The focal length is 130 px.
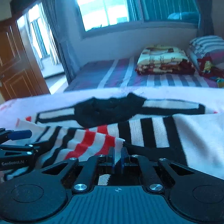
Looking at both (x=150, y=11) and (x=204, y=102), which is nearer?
(x=204, y=102)

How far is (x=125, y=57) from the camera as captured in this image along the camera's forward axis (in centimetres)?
153.2

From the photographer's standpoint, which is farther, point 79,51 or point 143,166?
point 79,51

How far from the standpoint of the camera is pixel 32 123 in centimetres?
27.3

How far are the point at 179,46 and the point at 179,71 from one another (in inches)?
26.71

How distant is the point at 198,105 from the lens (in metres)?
0.200

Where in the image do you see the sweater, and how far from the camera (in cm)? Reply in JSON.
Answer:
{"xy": [152, 132], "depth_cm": 18.2}

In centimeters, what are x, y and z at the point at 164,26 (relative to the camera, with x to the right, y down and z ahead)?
(60.9, -104.9, 119.5)

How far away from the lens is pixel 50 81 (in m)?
3.129

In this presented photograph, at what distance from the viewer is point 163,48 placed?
1.134m

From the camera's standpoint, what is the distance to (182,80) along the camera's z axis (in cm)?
82.5

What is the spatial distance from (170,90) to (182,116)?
112 mm

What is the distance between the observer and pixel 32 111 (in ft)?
1.150

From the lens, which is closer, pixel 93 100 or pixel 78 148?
pixel 78 148

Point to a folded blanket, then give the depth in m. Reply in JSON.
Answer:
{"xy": [165, 58], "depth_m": 0.894}

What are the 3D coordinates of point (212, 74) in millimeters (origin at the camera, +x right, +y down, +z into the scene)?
(794, -315, 760)

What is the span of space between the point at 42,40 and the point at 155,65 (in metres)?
3.655

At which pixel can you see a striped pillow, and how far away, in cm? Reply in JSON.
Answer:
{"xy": [216, 50], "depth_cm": 72.0}

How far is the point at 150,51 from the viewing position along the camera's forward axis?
44.65 inches

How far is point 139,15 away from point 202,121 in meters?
1.639
